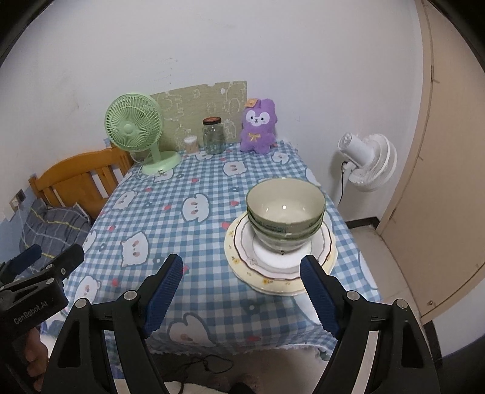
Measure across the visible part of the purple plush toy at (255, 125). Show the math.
Actual span ≈ 11.8 cm
Endpoints: (242, 125), (274, 127)
Span in the image = sqrt((274 - 242)^2 + (127 - 125)^2) = 32 px
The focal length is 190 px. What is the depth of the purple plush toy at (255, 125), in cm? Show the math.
Depth = focal length * actual span / span in the image = 190 * 11.8 / 32 = 70.1 cm
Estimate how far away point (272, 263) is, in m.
0.31
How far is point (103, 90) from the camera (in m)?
0.52
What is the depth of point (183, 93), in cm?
61.4
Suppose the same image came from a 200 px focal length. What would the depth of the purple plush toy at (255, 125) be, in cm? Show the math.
Depth = focal length * actual span / span in the image = 200 * 11.8 / 32 = 73.8 cm
